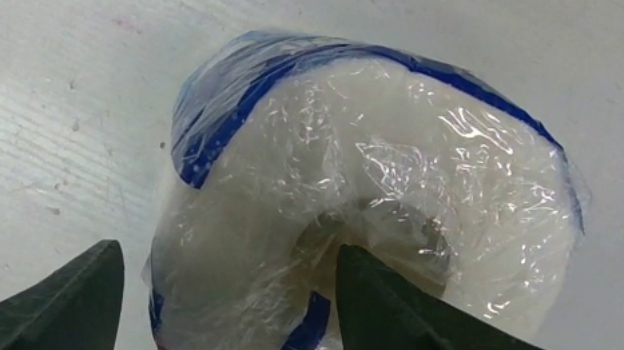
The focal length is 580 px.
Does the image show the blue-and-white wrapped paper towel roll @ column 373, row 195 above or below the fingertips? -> above
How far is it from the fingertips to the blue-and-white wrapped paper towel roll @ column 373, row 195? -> 1.6 inches
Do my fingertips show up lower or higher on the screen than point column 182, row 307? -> higher
